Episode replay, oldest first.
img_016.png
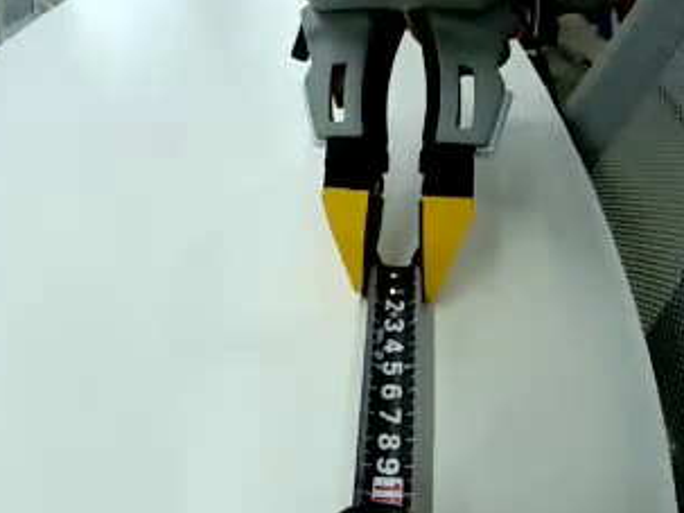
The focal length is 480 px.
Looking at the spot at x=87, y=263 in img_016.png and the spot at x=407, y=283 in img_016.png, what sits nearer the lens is the spot at x=407, y=283 in img_016.png.
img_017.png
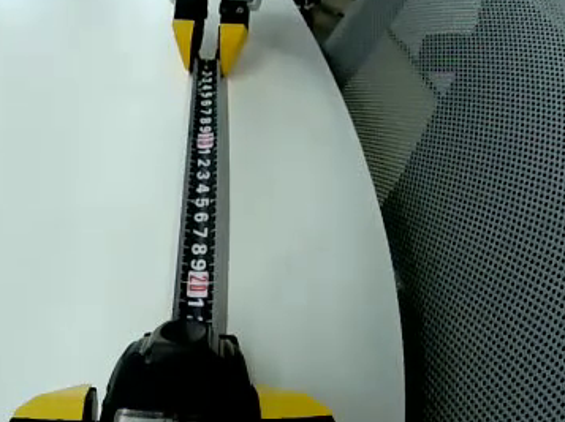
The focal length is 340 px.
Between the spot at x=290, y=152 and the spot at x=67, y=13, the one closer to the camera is the spot at x=290, y=152.
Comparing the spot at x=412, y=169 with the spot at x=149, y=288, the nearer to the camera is the spot at x=149, y=288.
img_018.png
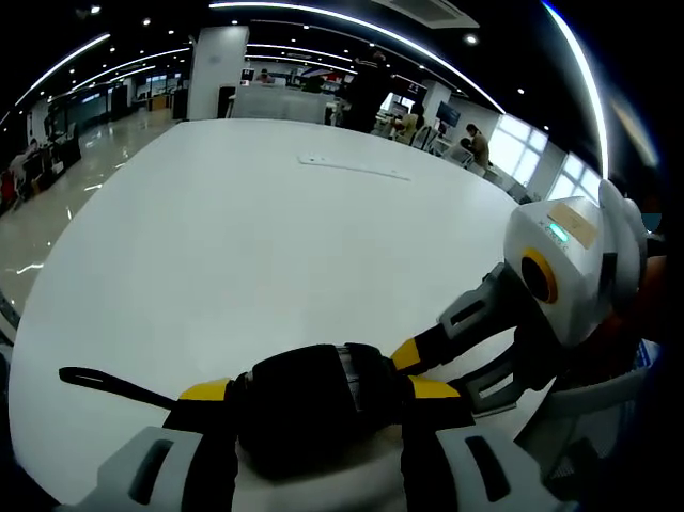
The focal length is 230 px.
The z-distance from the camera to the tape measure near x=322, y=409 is 7.2 centimeters.
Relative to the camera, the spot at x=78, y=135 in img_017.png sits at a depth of 22.2 centimeters.
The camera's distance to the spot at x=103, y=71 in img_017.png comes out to 27.0 centimeters.
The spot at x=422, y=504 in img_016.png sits 15.2 centimeters from the camera.
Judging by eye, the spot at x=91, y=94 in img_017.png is 25.1 centimeters from the camera.
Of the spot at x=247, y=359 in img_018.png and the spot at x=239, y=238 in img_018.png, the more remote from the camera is the spot at x=239, y=238 in img_018.png.
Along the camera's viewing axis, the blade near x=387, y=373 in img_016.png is 18.8 centimeters out.
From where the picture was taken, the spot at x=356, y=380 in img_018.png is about 8.4 centimeters away.
